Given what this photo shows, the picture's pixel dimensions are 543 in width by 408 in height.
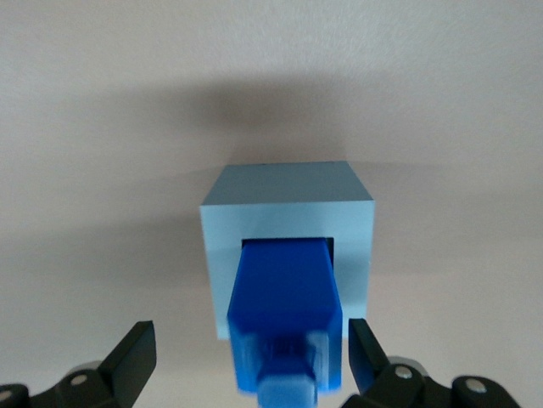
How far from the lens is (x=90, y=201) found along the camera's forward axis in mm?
258

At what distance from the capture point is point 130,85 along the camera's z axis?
226mm

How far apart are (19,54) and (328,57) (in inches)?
8.21

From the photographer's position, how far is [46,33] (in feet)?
0.705

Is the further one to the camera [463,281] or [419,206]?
[463,281]

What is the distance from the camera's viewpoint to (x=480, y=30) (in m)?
0.210

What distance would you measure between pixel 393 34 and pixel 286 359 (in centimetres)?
20.4

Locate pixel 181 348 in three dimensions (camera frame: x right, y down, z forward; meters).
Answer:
(-0.090, 0.138, 0.312)

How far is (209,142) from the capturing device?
9.42 inches

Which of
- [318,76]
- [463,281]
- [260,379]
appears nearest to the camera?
[260,379]

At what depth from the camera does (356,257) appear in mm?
181

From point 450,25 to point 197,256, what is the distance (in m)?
0.248

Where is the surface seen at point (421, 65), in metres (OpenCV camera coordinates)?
(0.098, -0.094, 0.218)

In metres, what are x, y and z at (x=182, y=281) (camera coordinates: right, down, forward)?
(-0.080, 0.067, 0.284)

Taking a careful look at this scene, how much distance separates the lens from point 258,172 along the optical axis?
0.224m

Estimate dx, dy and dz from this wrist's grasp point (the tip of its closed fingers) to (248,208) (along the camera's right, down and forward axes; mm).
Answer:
(-4, -51, 16)

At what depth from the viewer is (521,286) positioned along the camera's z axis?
279 mm

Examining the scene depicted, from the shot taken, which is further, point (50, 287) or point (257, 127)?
point (50, 287)

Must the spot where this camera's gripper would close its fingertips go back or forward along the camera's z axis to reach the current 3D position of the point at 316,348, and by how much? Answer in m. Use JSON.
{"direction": "back", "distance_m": 0.022}

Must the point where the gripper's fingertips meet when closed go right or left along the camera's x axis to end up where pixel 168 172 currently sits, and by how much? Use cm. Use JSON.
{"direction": "left", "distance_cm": 7.1}

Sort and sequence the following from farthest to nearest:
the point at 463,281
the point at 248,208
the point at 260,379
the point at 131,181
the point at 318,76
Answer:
the point at 463,281 → the point at 131,181 → the point at 318,76 → the point at 248,208 → the point at 260,379

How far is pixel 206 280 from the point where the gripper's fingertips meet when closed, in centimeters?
13.8

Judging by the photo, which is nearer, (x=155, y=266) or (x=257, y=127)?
(x=257, y=127)

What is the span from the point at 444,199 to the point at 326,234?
5.13 inches

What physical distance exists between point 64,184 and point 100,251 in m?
0.062

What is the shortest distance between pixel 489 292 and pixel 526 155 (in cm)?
12.1

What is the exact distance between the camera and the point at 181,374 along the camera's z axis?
32.4cm
